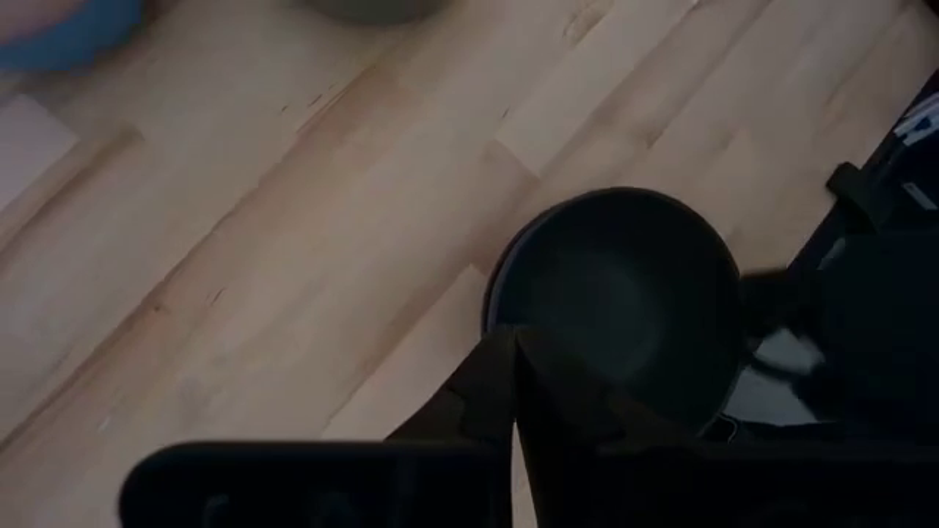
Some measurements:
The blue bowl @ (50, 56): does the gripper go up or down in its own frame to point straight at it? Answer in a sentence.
In the tool frame, the vertical direction toward the blue bowl @ (50, 56) is up.
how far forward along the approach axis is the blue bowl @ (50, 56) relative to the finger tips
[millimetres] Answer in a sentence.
Ignoring sideways offset, the blue bowl @ (50, 56) is ahead of the fingertips along the approach axis by 189 mm.
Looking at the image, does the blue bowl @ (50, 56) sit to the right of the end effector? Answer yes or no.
no
